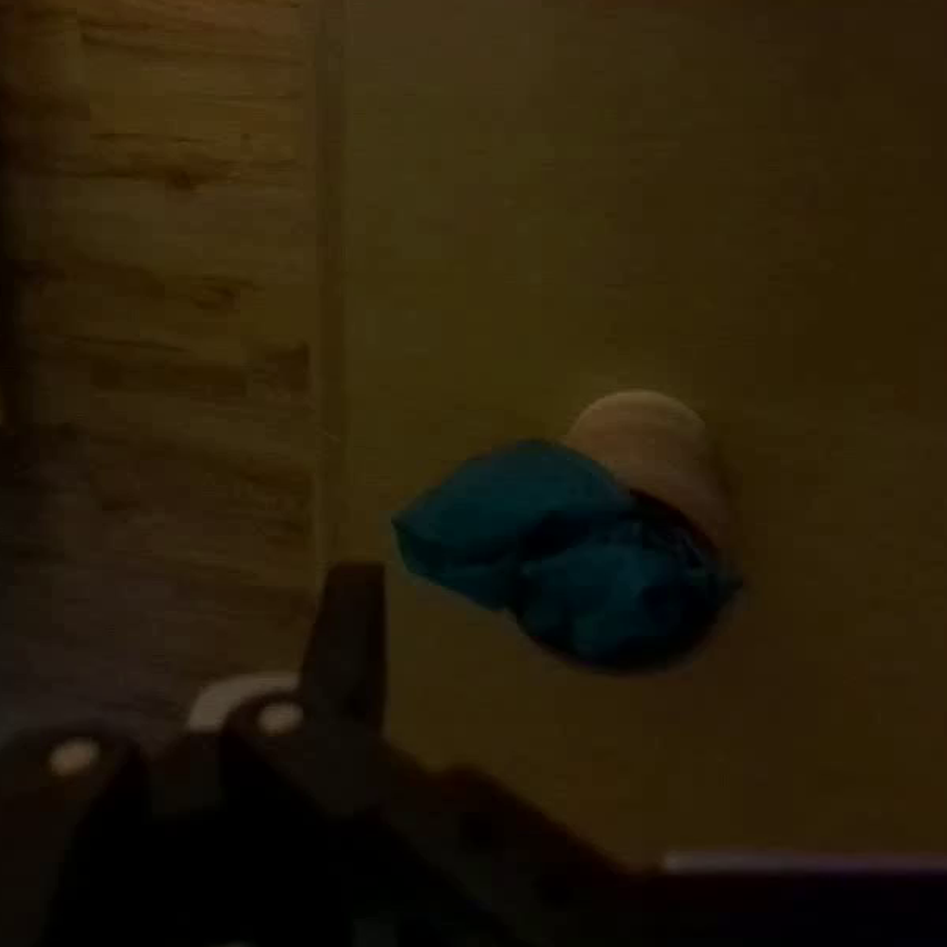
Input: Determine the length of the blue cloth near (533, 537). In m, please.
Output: approx. 0.132 meters
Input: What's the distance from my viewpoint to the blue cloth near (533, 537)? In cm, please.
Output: approx. 48.9 centimeters
